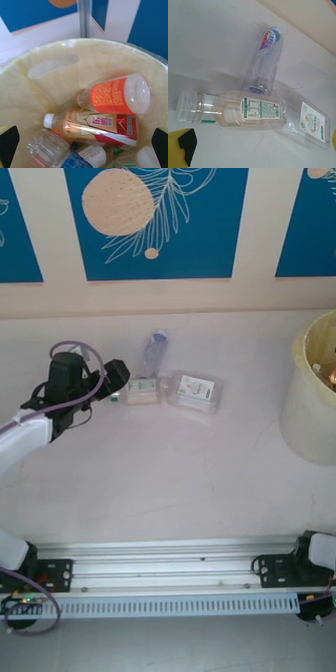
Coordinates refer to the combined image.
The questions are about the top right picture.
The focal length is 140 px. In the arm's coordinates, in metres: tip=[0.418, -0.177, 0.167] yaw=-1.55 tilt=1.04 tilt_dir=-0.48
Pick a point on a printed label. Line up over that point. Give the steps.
Printed label: pixel (253, 108)
Where the gripper would land: (200, 139)
Gap right in the image: about 0.052 m
Gap up in the image: about 0.043 m
Image right, in the arm's axes = (cos(yaw), sin(yaw)) = (cos(-1.55), sin(-1.55)) = (0.021, -1.000)
Image up, in the arm's axes = (-sin(yaw), cos(yaw)) = (1.000, 0.021)
Move = gap right * image right + gap up * image up = 0.052 * (0.021, -1.000) + 0.043 * (1.000, 0.021) = (0.044, -0.051) m
New position = tip + move = (0.418, -0.177) + (0.044, -0.051) = (0.462, -0.228) m
Distance to move = sqrt(0.044^2 + (-0.051)^2) = 0.067 m
Lined up already (within 0.02 m)? 0.067 >= 0.02, so no
